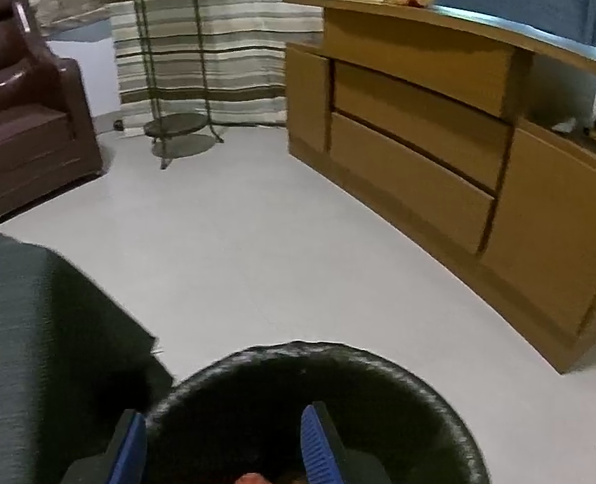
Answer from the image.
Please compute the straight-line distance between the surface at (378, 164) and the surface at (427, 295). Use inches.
approximately 17 inches
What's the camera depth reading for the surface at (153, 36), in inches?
approximately 70 inches
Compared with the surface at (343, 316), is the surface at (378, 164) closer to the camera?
no
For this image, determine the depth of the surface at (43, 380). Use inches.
approximately 7 inches
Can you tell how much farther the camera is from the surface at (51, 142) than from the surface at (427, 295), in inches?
approximately 15 inches
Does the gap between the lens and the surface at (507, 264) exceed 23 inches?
yes
